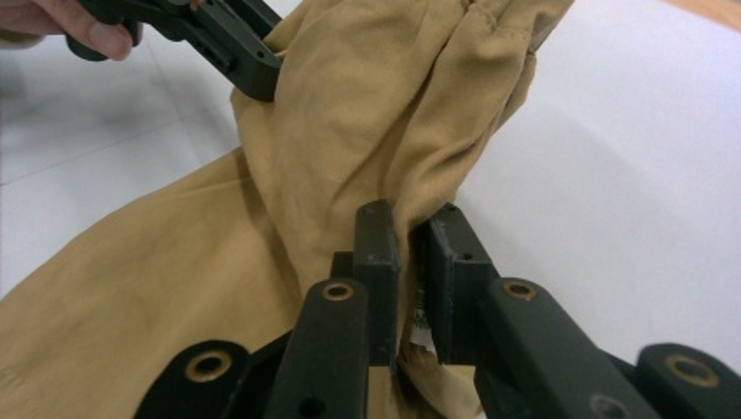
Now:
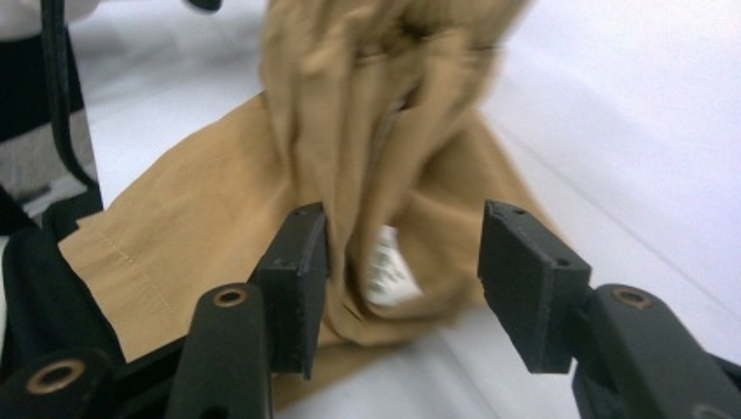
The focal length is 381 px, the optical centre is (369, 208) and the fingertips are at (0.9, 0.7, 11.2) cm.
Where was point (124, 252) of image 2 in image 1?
[12, 369]
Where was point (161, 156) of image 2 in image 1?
[76, 237]
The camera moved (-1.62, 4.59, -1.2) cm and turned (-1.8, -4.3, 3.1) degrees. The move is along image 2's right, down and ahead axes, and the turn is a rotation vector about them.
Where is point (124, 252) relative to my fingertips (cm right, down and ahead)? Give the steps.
In image 1: (12, 369)
Lens distortion: small
Without the rotation = (12, 369) rotated by (1.8, 4.3, -3.1) degrees = (74, 362)
Shift in y = 362 - 252 = 110 px
Pixels from centre = 362 - 208 = 154 px
Depth = (focal length · move down - pixels from centre · move ahead) / shift = (381 · 4.59 - 154 · (-1.2)) / 110 = (1748.79 - (-184.8)) / 110 = 1933.59 / 110 = 17.6 cm
Right of the camera = (x - centre x) · depth / focal length = (124 - 369) · 17.6 / 381 = -11.3 cm
Down from the camera = (y - centre y) · depth / focal length = (252 - 208) · 17.6 / 381 = 2.0 cm
From the fingertips = (right, down, depth) - fingertips = (-11.3, 2.0, 17.6) - (0.9, 0.7, 11.2) = (-12.2, 1.3, 6.4) cm
Is that point where the fingertips would close? no
